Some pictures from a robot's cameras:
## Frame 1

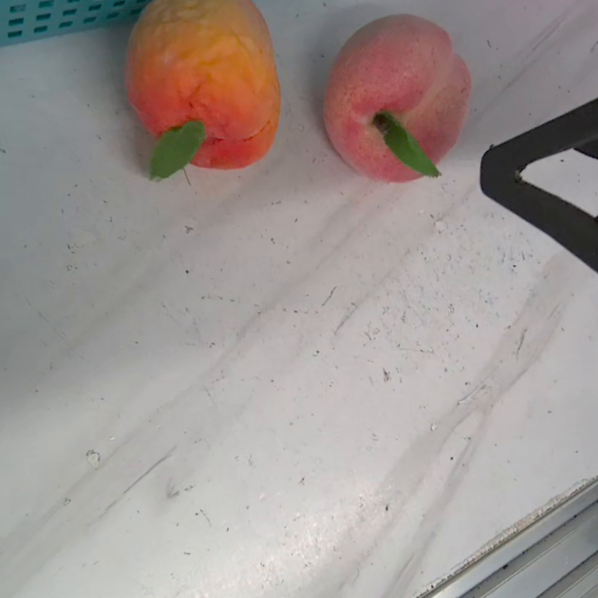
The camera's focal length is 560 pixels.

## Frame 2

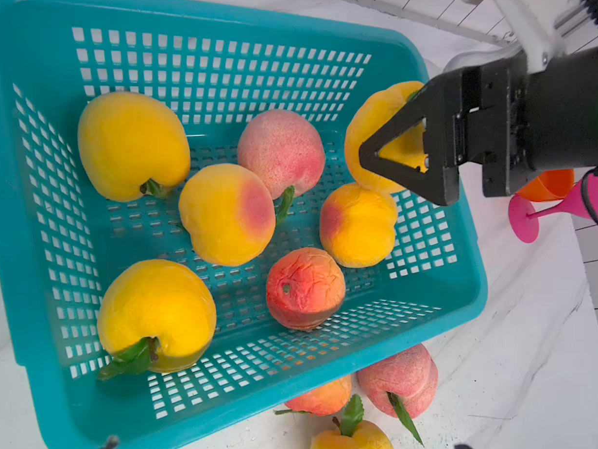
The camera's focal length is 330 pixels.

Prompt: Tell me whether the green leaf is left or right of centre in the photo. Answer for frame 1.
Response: left

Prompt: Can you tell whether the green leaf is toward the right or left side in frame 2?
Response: right

